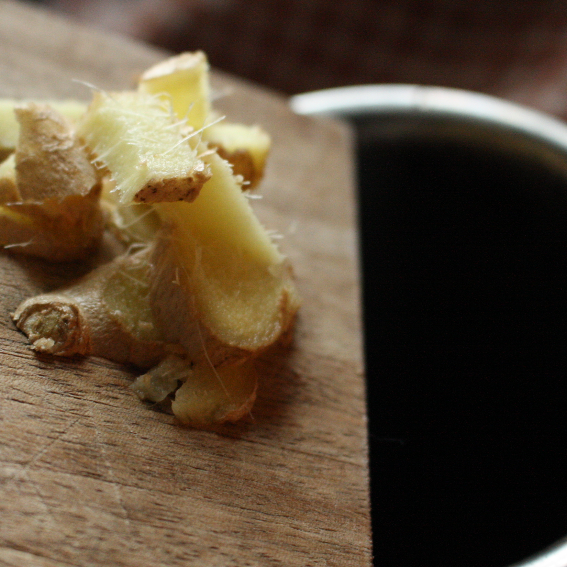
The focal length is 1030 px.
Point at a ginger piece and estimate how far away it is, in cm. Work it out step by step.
Pixel: (218, 275)
Endpoints: (205, 157), (236, 360)
Size in the image = sqrt((236 - 205)^2 + (360 - 157)^2) = 205 px
Physical size ≈ 2.8 cm
Depth = focal length * physical size / size in the image = 1030 * 2.8 / 205 = 14.1 cm
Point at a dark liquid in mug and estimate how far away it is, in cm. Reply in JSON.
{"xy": [494, 360], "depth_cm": 18.2}
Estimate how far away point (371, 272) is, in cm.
19.9
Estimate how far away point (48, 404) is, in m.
0.13
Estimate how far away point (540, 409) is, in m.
0.17
